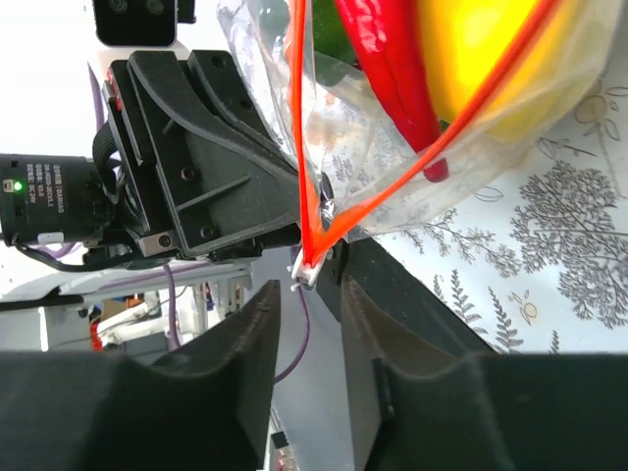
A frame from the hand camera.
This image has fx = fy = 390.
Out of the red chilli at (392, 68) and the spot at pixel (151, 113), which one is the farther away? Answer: The spot at pixel (151, 113) is farther.
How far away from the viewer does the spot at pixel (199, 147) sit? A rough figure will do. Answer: It's roughly 18 cm from the lens.
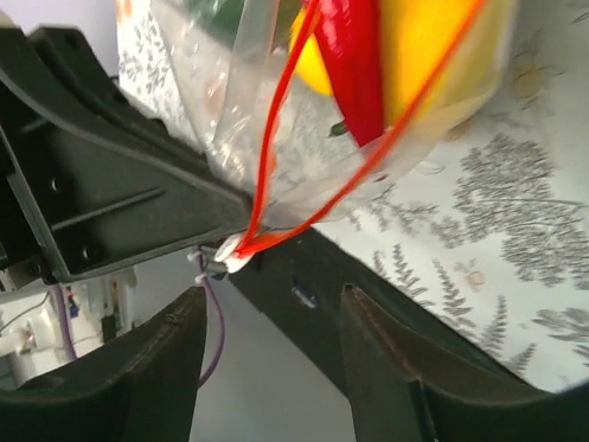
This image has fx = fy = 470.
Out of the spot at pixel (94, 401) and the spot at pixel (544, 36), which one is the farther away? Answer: The spot at pixel (544, 36) is farther.
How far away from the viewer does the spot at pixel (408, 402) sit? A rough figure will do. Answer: It's roughly 7 cm from the lens.
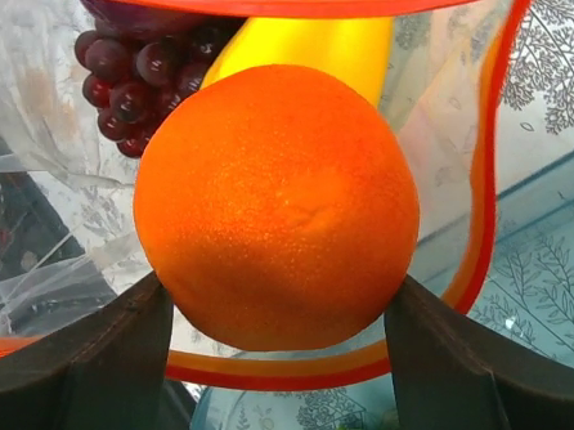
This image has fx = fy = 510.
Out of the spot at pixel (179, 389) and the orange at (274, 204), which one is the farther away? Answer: The spot at pixel (179, 389) is farther.
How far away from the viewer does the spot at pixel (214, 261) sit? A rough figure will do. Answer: It's roughly 11 cm from the lens.
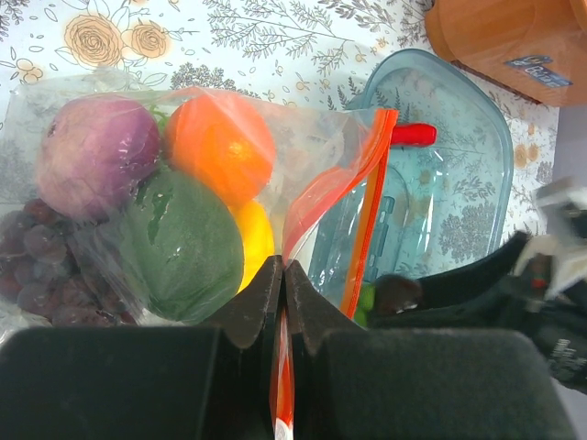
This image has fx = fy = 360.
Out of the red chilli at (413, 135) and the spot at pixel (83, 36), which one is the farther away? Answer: The red chilli at (413, 135) is farther.
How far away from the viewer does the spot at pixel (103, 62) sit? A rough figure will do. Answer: It's roughly 28 cm from the lens.
